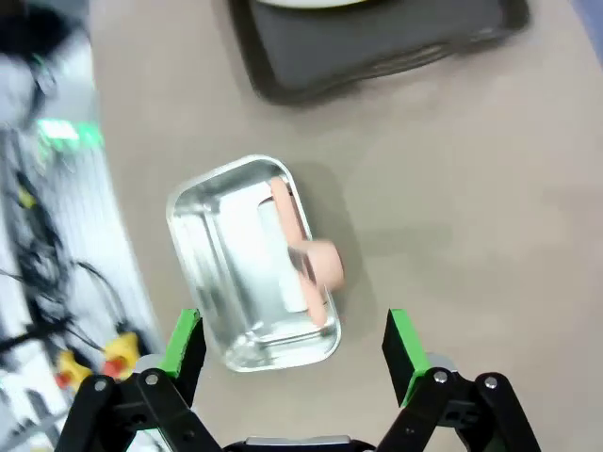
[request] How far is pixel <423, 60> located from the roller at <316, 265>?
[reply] roughly 20.5 centimeters
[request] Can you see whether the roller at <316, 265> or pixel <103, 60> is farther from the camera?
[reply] pixel <103, 60>
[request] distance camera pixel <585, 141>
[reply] roughly 24.7 centimeters
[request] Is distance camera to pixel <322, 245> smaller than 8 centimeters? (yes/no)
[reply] no
